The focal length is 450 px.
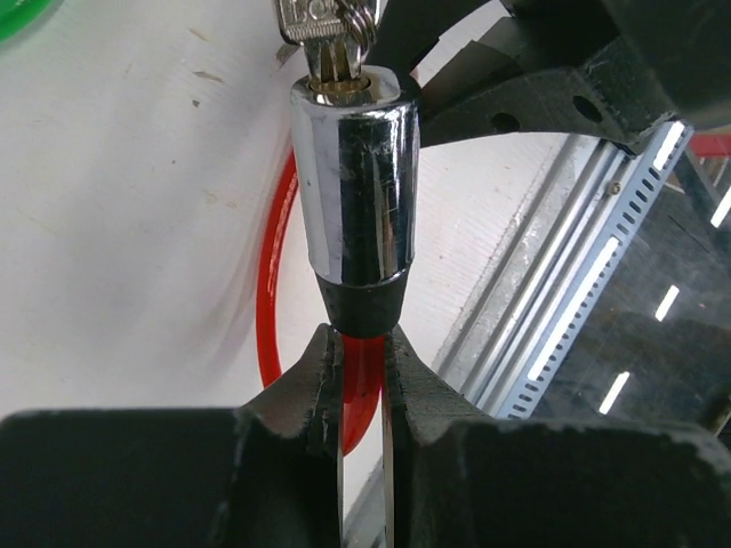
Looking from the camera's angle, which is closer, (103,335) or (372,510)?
(103,335)

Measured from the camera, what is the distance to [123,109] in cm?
24.1

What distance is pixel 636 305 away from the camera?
42.4 centimetres

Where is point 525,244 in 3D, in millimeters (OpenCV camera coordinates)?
(130, -27, 363)

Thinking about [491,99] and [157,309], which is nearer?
[491,99]

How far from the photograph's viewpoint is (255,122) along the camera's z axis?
0.871 feet

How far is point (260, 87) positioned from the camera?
10.30 inches

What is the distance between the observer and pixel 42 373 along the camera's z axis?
260mm

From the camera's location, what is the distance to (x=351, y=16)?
7.7cm

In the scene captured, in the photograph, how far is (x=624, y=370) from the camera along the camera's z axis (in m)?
0.44

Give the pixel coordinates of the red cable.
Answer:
(273, 263)

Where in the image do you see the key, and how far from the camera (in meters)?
[326, 29], 0.080 meters

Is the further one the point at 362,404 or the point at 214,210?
the point at 214,210

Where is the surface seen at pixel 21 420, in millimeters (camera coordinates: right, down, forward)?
(-26, 11, 34)

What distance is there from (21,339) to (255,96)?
0.19m

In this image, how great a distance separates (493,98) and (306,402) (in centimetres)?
9.0

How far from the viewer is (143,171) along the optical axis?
0.25 m

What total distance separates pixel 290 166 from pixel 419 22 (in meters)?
0.17

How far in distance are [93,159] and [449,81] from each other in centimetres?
20.3
